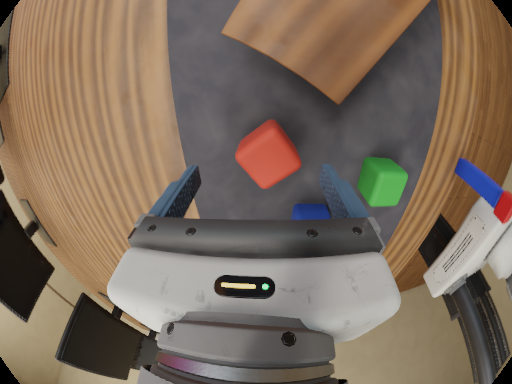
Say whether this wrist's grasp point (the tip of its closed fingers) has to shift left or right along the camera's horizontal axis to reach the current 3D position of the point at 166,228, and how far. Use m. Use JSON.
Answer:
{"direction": "left", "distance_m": 0.043}

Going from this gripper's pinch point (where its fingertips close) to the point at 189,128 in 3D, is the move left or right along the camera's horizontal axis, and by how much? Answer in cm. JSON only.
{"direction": "left", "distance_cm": 8.8}

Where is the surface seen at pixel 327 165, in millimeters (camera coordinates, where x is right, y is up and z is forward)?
(62, 23, 149)

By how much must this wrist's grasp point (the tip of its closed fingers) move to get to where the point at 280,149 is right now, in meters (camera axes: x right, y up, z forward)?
(0.021, 0.025, 0.013)

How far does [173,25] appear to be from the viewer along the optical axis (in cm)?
13.8

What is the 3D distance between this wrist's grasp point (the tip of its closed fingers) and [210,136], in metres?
0.100

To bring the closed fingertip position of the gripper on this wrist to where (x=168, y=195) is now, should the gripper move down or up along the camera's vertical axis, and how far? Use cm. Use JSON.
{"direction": "down", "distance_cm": 1.9}

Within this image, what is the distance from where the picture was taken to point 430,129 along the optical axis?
7.23 inches

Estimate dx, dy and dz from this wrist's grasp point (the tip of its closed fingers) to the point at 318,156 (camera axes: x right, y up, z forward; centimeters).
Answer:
(8.0, 3.0, 6.6)

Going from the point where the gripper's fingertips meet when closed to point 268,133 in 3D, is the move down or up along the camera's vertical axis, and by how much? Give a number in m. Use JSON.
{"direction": "up", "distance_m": 0.039}

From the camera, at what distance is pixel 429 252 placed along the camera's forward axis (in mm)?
428

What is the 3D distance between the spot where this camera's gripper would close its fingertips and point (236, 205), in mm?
128

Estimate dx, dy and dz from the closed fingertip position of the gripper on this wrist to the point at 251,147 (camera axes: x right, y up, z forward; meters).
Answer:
(-0.007, 0.027, 0.014)

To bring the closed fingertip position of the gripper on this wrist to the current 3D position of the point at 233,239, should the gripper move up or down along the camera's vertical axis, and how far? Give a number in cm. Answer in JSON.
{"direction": "down", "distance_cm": 3.5}

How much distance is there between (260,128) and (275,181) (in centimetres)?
6.2

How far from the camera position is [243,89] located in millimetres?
187

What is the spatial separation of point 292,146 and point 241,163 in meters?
0.058

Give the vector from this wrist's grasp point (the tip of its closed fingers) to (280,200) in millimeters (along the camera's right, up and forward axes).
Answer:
(34, -30, 109)

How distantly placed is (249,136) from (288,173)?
62 millimetres

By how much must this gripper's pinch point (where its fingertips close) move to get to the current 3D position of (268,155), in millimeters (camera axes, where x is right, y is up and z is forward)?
(10, 20, 17)
